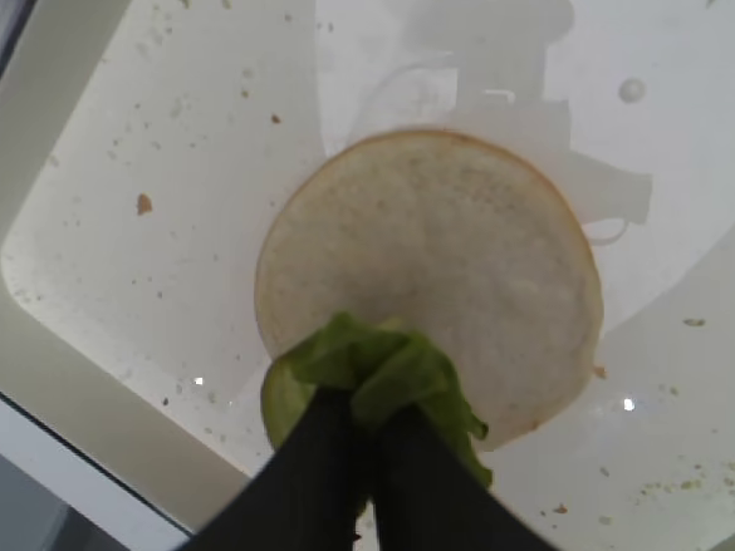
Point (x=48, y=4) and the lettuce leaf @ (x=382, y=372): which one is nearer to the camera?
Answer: lettuce leaf @ (x=382, y=372)
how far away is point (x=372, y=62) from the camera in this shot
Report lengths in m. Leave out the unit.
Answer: 0.158
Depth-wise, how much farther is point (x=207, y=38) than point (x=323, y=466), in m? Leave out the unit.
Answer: 0.079
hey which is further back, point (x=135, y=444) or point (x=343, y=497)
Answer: point (x=135, y=444)
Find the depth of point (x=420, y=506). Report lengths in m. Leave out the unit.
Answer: 0.075
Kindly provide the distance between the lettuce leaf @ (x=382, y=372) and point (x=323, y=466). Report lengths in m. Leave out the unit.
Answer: 0.025
